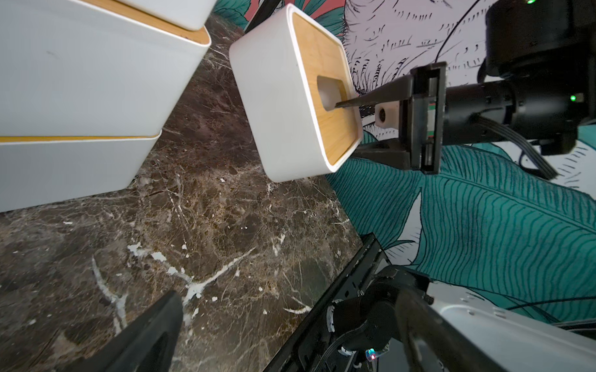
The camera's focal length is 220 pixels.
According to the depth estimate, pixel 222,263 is 10.9 in from the camera.
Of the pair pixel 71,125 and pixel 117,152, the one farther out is pixel 117,152.
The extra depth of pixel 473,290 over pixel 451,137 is 11.6 in.
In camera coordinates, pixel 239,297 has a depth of 10.8 in.
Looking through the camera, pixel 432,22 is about 18.8 in away.
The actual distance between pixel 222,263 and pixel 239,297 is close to 1.8 in.
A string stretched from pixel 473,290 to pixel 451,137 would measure 18.1 in.
